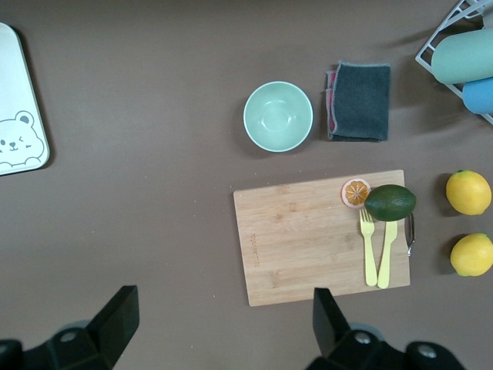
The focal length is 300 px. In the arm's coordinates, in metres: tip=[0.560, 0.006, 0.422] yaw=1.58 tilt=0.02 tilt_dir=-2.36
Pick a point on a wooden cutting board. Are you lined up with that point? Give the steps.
Wooden cutting board: at (302, 239)
Where the gripper would land: (243, 194)
Offset right in the picture ≈ 0.114 m
Offset up in the picture ≈ -0.090 m
Picture right, in the arm's axes = (cos(yaw), sin(yaw)) = (cos(1.58), sin(1.58)) = (-0.009, 1.000)
Picture up, in the arm's axes = (-sin(yaw), cos(yaw)) = (-1.000, -0.009)
Move = offset right × picture right + offset up × picture up = 0.114 × (-0.009, 1.000) + (-0.090) × (-1.000, -0.009) = (0.089, 0.115) m
New position = tip + move = (0.560, 0.006) + (0.089, 0.115) = (0.649, 0.121) m
Length of the move = √(0.089² + 0.115²) = 0.145 m
Lined up (within 0.02 m)? 0.145 ≥ 0.02, so no
